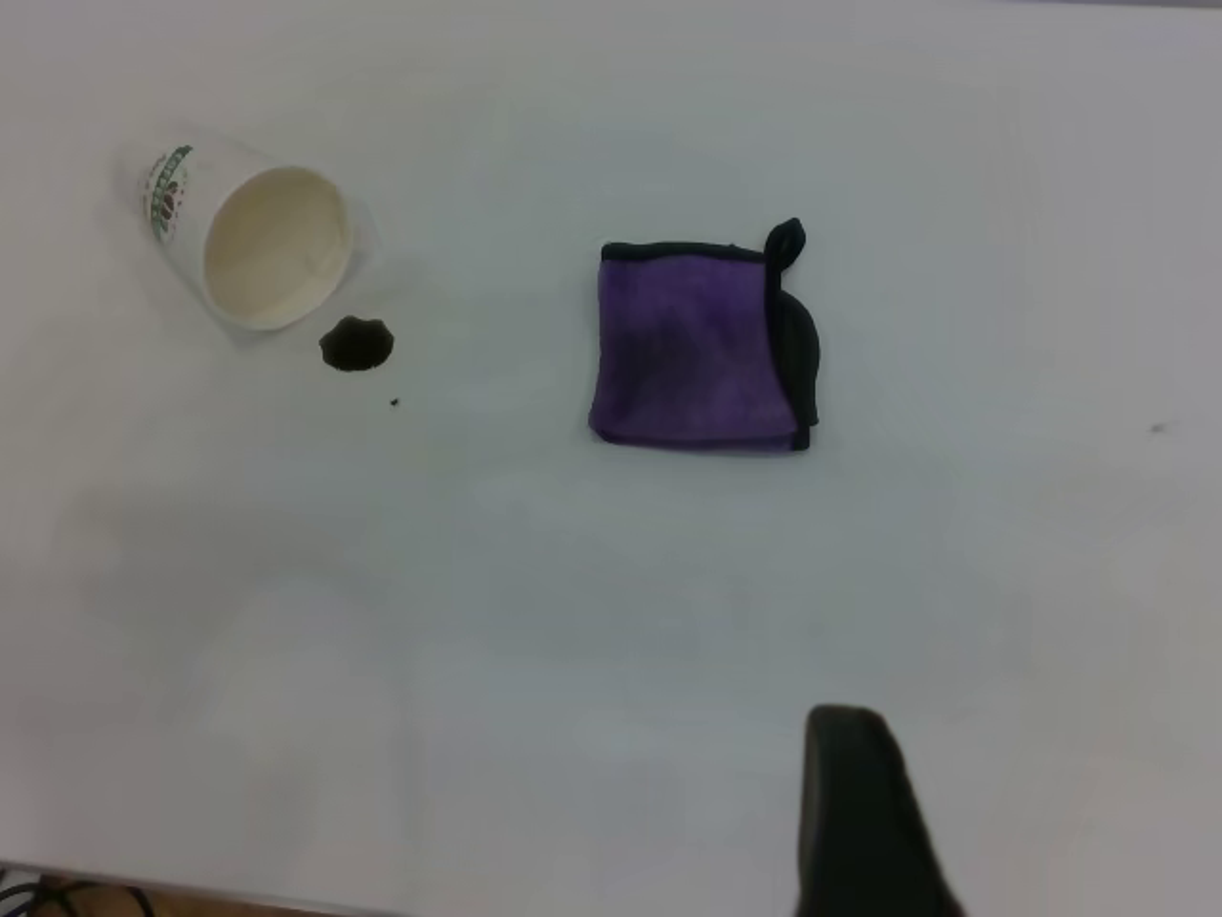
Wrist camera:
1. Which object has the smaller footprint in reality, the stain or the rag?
stain
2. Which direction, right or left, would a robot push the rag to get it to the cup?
left
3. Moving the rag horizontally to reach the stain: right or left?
left
